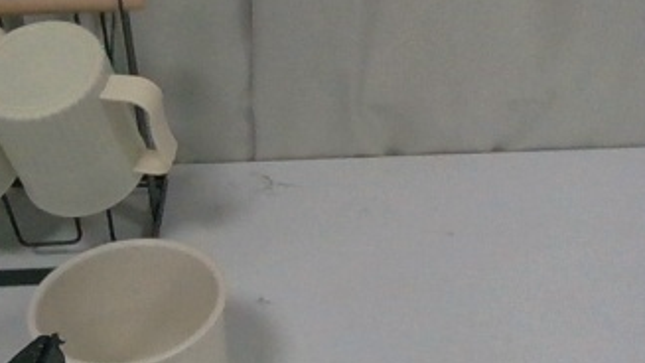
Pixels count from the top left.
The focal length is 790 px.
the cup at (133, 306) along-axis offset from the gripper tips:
0.26 m.
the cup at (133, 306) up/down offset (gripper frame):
Down by 0.22 m.
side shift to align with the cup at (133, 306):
Left by 0.10 m.
